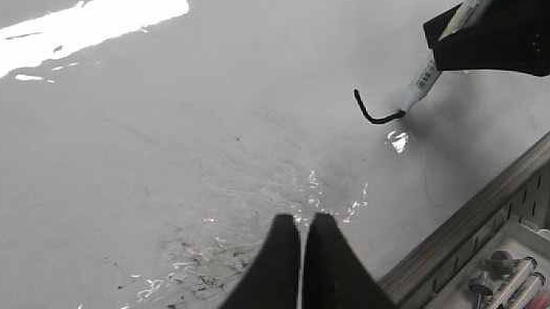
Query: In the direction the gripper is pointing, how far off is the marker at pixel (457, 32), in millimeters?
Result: About 236 millimetres.
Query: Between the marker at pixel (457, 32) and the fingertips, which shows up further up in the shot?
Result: The marker at pixel (457, 32).
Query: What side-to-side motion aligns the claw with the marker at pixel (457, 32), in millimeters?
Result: Right by 107 millimetres.
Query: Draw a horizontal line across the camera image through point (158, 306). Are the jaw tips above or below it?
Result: Above.
